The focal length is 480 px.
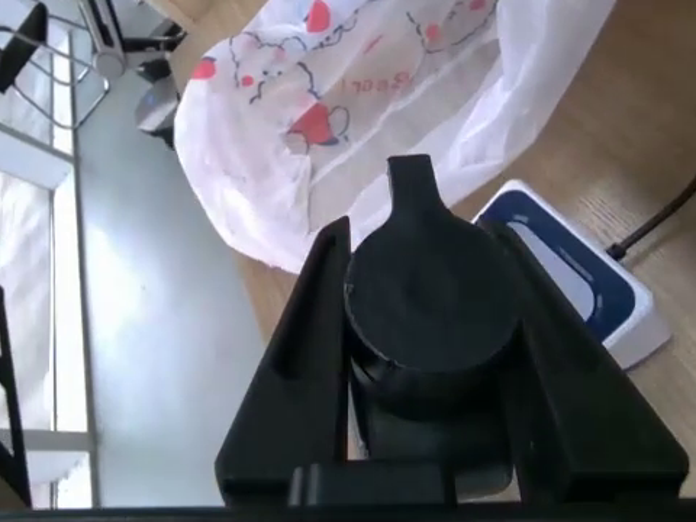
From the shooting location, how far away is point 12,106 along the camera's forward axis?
2.946 m

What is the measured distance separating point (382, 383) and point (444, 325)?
0.016 meters

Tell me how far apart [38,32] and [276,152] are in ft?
9.448

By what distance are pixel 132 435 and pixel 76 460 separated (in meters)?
0.314

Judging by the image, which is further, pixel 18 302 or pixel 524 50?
pixel 18 302

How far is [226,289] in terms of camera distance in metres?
1.622

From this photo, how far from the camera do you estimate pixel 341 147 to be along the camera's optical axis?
16.33 inches

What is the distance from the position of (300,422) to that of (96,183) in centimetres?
278.2

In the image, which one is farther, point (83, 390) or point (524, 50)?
point (83, 390)

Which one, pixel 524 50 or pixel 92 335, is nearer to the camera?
pixel 524 50

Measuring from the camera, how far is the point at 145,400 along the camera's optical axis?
5.488 ft

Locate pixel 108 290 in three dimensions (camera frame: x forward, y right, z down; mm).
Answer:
(2064, -1018, 126)

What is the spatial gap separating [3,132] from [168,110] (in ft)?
4.131

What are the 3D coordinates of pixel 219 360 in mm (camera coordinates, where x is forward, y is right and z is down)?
(1530, -406, 316)

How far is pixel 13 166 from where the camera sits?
2572 mm

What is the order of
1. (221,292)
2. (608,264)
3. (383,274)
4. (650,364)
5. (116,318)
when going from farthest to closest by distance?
(116,318)
(221,292)
(650,364)
(608,264)
(383,274)

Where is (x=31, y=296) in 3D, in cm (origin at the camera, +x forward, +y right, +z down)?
(241.5, -156.6, 17.6)

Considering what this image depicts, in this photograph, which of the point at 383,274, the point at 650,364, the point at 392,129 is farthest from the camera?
the point at 392,129

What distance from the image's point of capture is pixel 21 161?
2573 millimetres

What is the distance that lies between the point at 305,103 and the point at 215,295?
4.353 ft

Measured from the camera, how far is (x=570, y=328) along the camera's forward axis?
83 millimetres

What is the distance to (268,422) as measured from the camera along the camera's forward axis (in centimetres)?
7.3

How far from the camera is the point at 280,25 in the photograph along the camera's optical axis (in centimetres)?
38.8
